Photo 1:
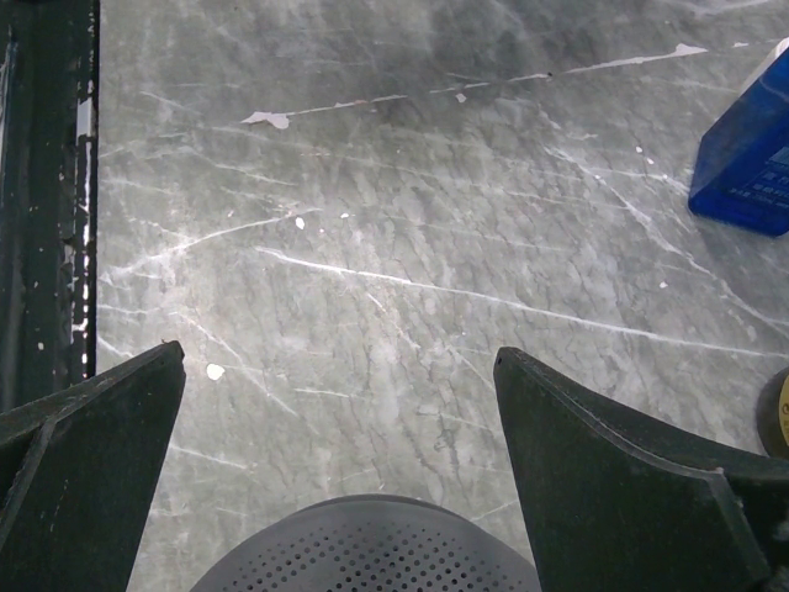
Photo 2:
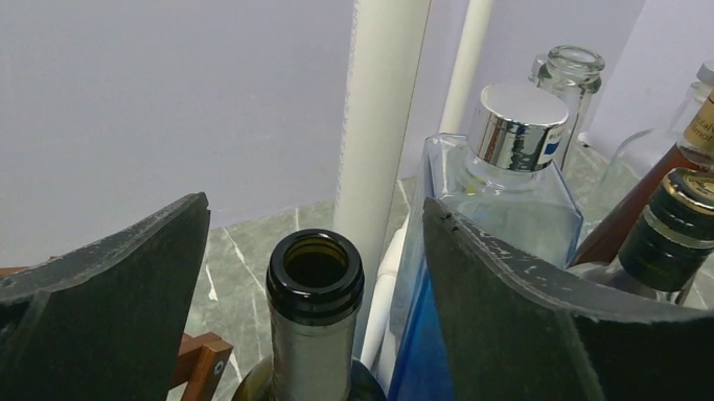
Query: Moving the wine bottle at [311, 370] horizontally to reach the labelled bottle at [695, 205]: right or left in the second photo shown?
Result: right
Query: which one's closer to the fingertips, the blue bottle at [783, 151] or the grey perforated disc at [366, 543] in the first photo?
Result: the grey perforated disc
